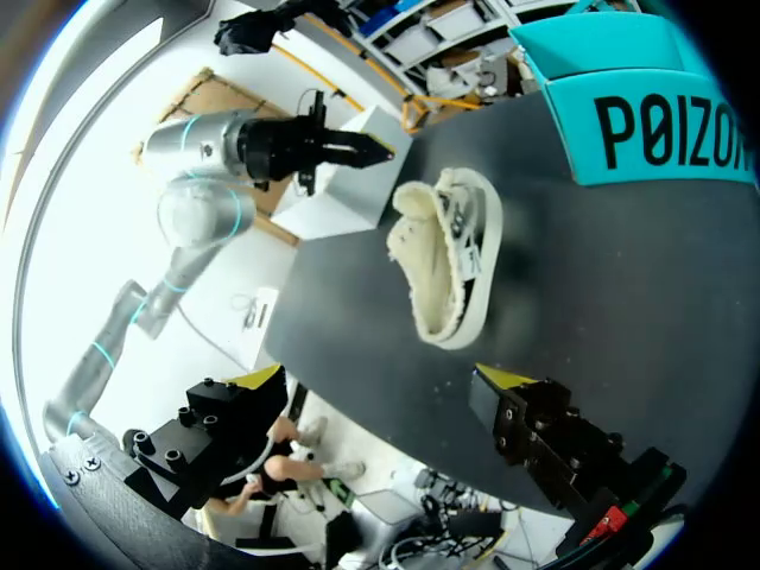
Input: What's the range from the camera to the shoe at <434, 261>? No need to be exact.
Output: 32 centimeters
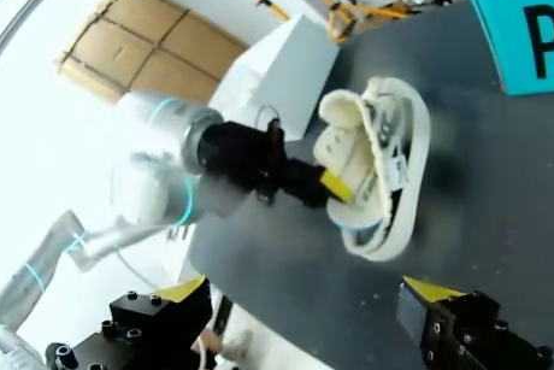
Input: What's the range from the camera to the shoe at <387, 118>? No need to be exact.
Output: 27 centimeters
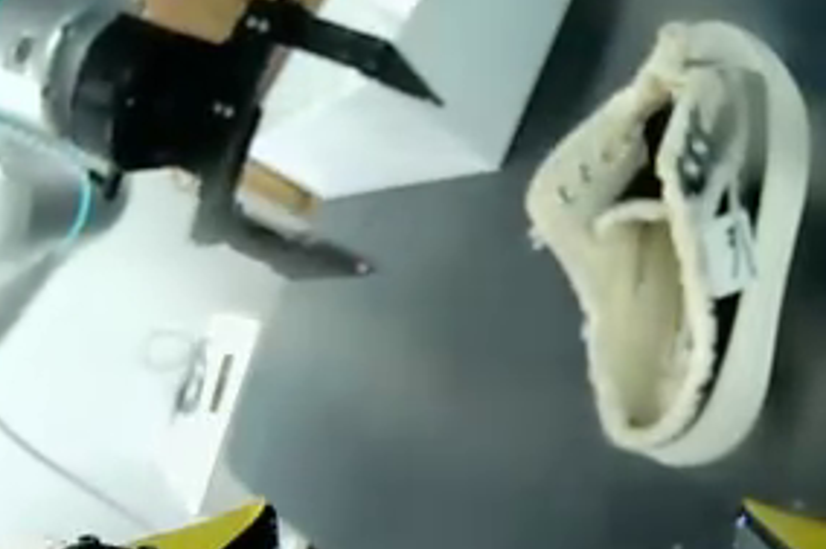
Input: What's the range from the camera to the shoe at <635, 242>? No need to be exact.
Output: 31 centimeters
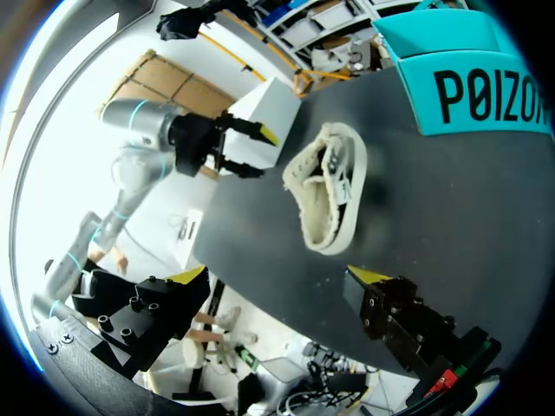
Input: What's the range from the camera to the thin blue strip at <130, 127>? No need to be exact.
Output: 24 centimeters
